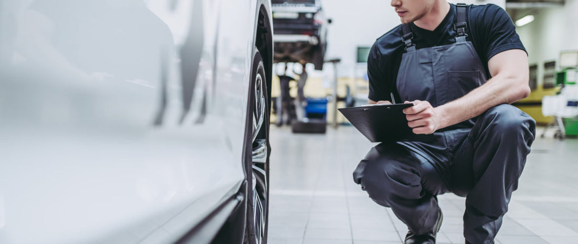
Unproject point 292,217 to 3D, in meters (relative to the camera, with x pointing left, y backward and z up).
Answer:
(-0.02, -2.29, -0.51)

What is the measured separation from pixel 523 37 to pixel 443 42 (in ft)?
55.9

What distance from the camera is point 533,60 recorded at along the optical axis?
1538 centimetres

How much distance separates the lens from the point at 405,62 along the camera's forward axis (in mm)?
1666

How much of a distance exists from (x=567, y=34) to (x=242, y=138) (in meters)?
13.6

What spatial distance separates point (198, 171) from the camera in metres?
0.73

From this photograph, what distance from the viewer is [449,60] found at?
1.58m

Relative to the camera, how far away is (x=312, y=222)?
2.21 m

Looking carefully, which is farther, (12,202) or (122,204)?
(122,204)

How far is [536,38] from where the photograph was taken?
49.5 ft

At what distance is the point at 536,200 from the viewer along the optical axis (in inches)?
110

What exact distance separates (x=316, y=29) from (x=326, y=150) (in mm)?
2876

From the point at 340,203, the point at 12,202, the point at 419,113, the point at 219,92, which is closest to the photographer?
the point at 12,202

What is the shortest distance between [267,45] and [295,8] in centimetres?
634

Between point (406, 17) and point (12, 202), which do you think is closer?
point (12, 202)

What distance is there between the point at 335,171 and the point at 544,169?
205cm

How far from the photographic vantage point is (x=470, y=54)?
1565mm

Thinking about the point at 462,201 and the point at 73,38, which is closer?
the point at 73,38

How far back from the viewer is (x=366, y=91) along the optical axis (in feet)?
47.5

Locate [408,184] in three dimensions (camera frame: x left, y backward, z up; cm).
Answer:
(-42, -153, -22)

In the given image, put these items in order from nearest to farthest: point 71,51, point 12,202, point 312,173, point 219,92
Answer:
point 12,202 < point 71,51 < point 219,92 < point 312,173

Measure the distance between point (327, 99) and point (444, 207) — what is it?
755cm

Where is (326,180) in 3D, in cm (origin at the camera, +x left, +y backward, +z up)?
(-29, -341, -46)
